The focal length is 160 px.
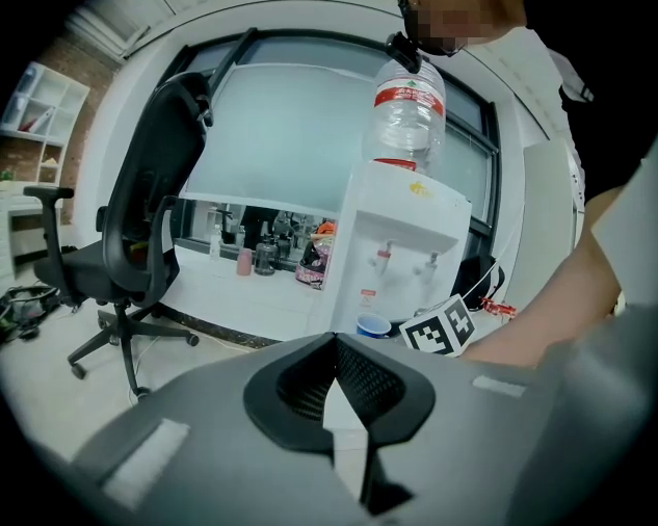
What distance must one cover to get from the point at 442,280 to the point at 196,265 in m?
1.052

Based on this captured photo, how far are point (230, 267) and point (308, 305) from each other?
51.1 centimetres

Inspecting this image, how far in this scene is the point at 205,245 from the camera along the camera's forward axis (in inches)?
37.14

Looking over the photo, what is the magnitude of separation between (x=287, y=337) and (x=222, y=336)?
37.6 cm

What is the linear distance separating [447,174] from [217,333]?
1.859 m

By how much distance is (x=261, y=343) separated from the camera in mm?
728

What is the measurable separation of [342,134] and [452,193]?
93.6 cm

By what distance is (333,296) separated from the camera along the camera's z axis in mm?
308

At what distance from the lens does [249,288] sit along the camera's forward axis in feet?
2.262

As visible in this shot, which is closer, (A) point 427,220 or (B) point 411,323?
(B) point 411,323

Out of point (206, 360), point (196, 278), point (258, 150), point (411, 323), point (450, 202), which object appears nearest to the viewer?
point (411, 323)

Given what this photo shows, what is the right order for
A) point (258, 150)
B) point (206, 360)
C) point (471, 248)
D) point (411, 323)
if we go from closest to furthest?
point (411, 323) → point (206, 360) → point (258, 150) → point (471, 248)

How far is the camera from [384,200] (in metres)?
0.269

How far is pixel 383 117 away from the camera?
299mm

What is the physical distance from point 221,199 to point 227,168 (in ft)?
0.694

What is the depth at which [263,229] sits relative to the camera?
1062mm

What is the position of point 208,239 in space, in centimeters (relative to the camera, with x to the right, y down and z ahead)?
(-93.1, -17.8, 104.1)

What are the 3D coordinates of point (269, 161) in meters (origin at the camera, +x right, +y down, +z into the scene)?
(-0.385, -0.654, 0.879)

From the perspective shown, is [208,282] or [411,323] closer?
[411,323]

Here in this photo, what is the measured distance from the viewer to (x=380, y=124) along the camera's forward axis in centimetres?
30.6

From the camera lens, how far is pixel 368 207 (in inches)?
10.73

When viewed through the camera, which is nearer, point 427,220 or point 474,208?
point 427,220

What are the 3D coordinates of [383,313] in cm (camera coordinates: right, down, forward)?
(12.5, 11.8, 34.6)
